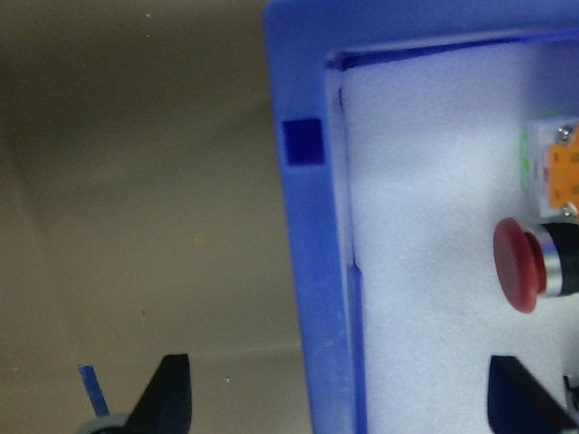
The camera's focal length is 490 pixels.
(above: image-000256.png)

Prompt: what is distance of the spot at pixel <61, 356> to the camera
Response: 288 mm

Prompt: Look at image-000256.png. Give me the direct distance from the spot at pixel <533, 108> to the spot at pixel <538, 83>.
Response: 11 mm

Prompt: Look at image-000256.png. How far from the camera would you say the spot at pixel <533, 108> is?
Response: 214 mm

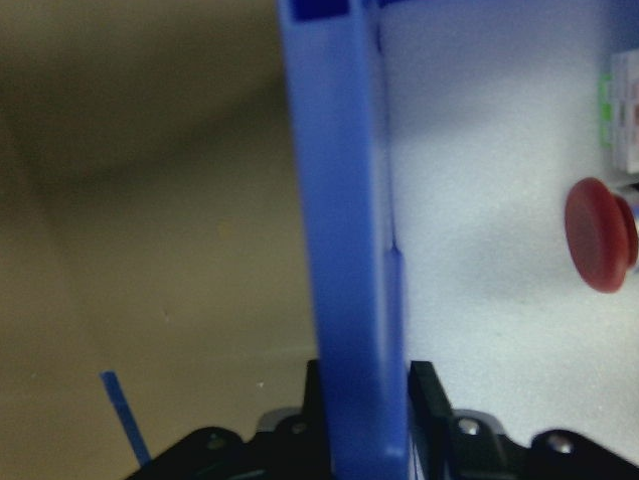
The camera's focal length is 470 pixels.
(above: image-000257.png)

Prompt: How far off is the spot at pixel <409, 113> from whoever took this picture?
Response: 204 mm

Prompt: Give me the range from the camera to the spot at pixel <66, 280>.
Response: 256 mm

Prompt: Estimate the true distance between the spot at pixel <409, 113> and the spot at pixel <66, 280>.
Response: 200 mm

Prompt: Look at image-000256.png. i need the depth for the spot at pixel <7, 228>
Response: 270 mm

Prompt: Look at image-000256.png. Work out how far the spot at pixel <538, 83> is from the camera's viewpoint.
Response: 211 mm

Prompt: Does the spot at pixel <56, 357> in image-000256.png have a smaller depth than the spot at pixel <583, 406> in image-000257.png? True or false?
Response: false

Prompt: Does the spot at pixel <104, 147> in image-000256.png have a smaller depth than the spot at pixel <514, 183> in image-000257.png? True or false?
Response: false

